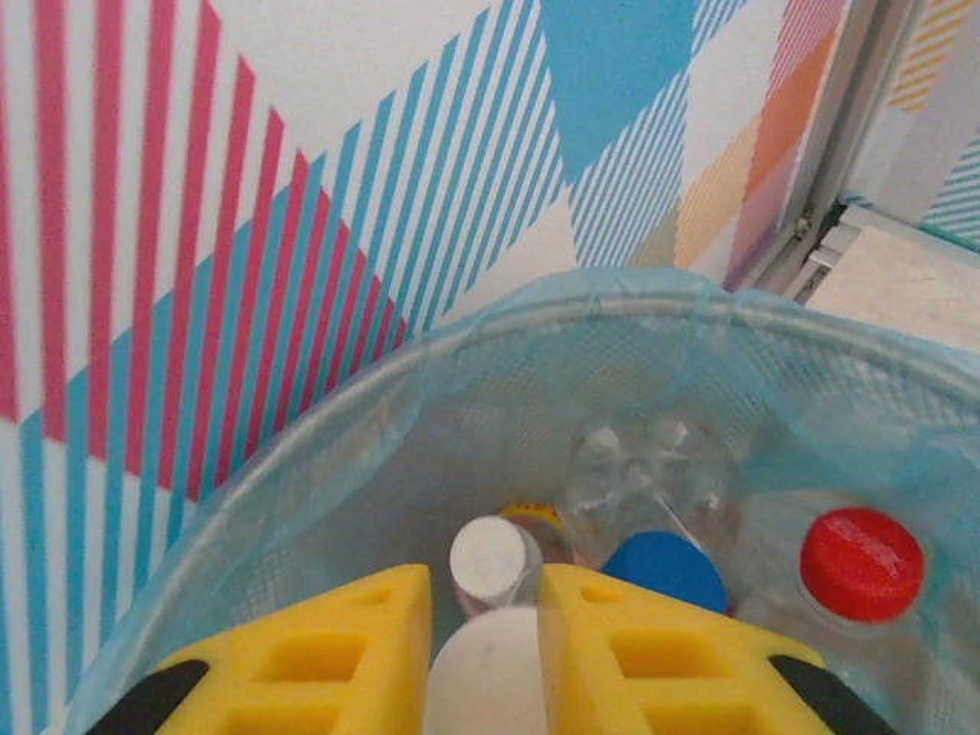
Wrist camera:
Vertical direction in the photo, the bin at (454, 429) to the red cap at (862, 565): down.
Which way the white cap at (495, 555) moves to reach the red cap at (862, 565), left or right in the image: right.
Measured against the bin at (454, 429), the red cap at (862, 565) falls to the right in the image.
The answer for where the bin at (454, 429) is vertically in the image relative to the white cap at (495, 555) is up.
